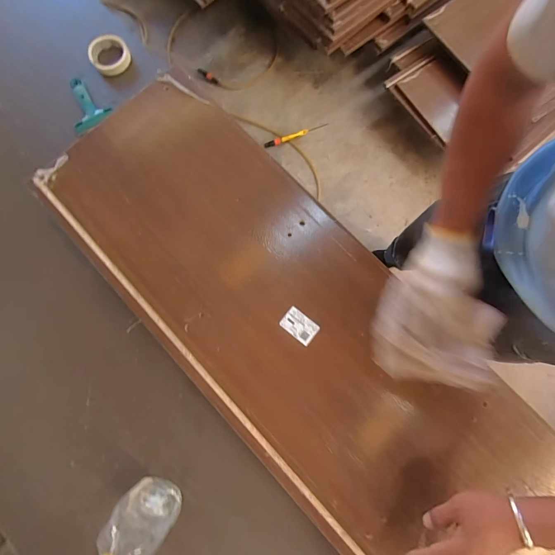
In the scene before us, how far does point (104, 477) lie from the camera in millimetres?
581

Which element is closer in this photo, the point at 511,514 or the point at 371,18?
the point at 511,514

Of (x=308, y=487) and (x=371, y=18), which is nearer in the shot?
(x=308, y=487)

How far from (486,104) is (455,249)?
19.7 centimetres

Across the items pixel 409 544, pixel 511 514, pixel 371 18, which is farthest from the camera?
pixel 371 18

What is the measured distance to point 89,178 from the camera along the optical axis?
563mm

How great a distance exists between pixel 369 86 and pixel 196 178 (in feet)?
3.992

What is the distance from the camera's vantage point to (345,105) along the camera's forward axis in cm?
136.8

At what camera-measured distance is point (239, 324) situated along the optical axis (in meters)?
0.525

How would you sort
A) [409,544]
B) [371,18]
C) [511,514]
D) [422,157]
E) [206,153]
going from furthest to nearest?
1. [422,157]
2. [371,18]
3. [206,153]
4. [409,544]
5. [511,514]

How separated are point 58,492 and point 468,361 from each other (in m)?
0.780

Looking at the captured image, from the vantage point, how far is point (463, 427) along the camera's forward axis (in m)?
0.503

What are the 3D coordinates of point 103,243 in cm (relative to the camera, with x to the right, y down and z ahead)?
(-31.5, -6.2, 54.7)

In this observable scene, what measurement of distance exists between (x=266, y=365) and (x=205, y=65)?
150.5 centimetres

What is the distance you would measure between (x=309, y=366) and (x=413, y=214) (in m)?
1.029

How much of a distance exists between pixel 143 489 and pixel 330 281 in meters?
0.510

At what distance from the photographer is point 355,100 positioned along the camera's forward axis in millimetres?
1375

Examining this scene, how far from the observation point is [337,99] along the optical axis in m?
1.368

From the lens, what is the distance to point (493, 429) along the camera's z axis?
1.640 feet

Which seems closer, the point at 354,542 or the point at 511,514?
the point at 511,514

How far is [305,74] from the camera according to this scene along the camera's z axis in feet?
4.608

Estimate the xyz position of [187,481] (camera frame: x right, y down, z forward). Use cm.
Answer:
(-16.9, 38.4, 57.0)

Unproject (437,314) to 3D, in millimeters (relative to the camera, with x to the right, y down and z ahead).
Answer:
(260, 60, 490)
